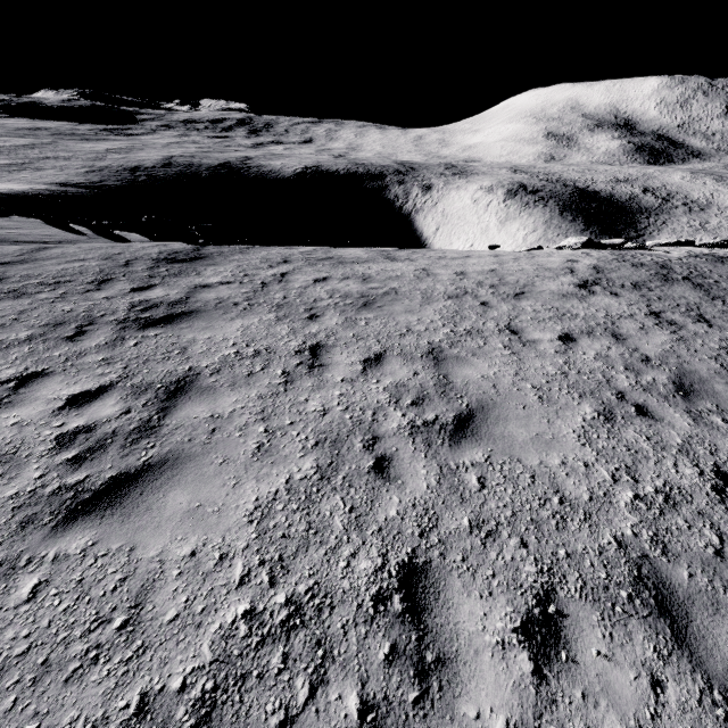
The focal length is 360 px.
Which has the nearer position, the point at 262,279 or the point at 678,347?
the point at 678,347

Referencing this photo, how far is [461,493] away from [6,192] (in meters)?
68.0

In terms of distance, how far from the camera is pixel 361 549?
3330 mm

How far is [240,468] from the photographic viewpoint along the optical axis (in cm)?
405

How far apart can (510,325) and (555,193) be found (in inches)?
3406

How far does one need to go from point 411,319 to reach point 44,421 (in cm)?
612

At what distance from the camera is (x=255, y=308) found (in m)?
7.67

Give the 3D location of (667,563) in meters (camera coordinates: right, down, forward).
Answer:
(2.82, 1.86, 3.39)

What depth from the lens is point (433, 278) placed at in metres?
10.1

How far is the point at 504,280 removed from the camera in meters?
10.3

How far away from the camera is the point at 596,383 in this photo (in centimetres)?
594

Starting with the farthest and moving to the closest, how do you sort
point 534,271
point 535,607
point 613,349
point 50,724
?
point 534,271 > point 613,349 > point 535,607 > point 50,724

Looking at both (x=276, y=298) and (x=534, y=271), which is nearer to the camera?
(x=276, y=298)

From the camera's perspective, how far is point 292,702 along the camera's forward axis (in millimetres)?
2414

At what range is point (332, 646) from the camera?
269cm

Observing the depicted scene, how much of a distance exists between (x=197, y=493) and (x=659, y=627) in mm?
4239

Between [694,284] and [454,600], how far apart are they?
1295cm

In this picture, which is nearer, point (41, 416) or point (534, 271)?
point (41, 416)

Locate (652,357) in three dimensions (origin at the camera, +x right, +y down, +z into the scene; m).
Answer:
(5.41, -0.12, 6.82)

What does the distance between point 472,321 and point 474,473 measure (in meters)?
4.35

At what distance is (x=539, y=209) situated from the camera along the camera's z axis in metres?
71.6

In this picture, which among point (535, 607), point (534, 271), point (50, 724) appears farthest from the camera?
point (534, 271)

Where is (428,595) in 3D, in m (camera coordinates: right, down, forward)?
(0.53, 1.93, 3.03)
